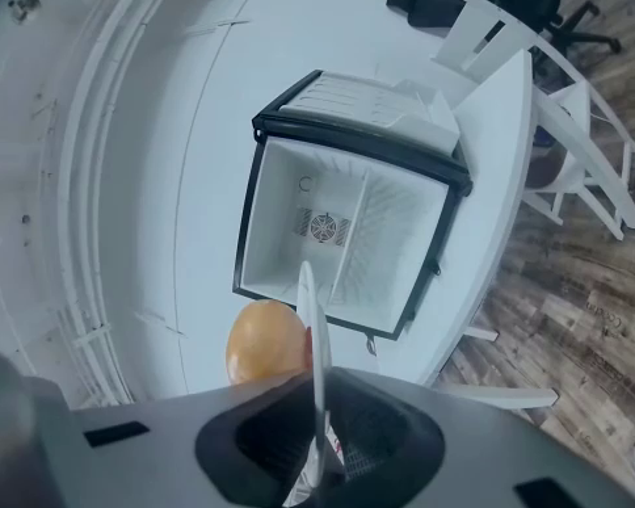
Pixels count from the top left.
[INFO] the spot at (343, 260) depth (from camera): 598 mm.
[INFO] the spot at (242, 168) z distance from camera: 1066 mm.
[INFO] deeper object, the spot at (240, 169) vs the spot at (438, 106): The spot at (240, 169).
[INFO] closest to lens, the spot at (316, 194) or the spot at (217, 281): The spot at (316, 194).
[INFO] camera-to-spot at (462, 355) distance: 966 mm.
